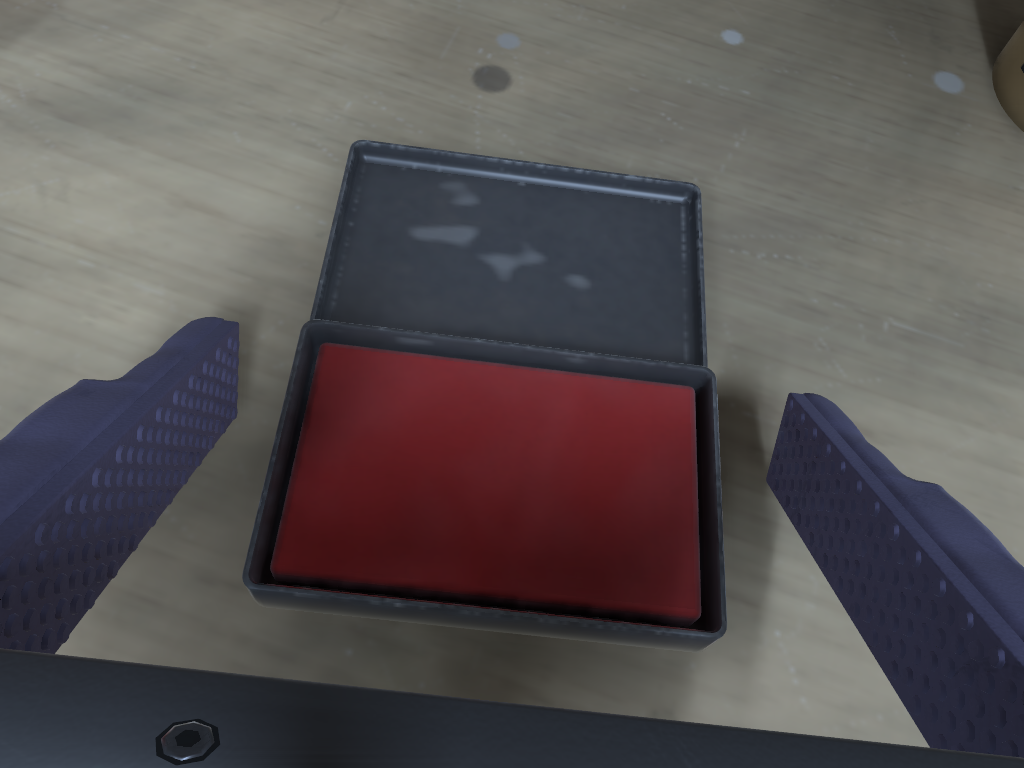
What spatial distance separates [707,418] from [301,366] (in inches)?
4.17

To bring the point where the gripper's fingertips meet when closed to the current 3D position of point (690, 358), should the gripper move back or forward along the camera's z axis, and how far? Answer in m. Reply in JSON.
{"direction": "forward", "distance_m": 0.040}

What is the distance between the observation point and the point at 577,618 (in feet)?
0.643

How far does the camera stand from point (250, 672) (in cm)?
19.9

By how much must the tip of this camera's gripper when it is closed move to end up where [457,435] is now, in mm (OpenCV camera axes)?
(-14, 8, 9)

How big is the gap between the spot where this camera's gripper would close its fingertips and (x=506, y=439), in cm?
1.4

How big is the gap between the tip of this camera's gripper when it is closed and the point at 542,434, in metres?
0.016

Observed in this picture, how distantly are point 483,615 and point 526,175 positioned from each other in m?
0.142

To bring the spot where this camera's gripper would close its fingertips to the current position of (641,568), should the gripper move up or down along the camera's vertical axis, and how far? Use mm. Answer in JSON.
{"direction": "down", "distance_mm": 39}

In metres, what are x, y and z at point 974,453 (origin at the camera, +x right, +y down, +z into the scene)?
(0.131, 0.020, 0.246)

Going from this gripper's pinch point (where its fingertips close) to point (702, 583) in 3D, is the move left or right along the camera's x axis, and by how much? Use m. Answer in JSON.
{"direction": "right", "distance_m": 0.047}

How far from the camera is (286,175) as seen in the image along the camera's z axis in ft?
0.889

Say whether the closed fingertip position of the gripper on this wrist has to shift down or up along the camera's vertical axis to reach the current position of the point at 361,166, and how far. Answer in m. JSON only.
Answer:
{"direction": "up", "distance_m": 0.072}

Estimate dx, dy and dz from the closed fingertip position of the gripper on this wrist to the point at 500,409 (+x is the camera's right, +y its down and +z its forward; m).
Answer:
(-0.003, 0.002, 0.014)

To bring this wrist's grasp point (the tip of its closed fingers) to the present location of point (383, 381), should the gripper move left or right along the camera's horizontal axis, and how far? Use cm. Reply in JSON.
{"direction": "left", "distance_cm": 3.3}

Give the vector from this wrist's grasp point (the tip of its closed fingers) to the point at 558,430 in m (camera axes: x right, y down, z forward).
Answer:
(0.012, 0.007, 0.013)

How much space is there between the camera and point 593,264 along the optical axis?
0.262 meters

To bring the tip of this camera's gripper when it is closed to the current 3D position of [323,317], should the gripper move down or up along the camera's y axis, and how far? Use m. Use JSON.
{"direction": "up", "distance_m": 0.023}

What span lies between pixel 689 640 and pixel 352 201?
0.158 meters

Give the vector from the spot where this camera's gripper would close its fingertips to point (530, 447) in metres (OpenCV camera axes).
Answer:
(0.005, 0.011, 0.010)
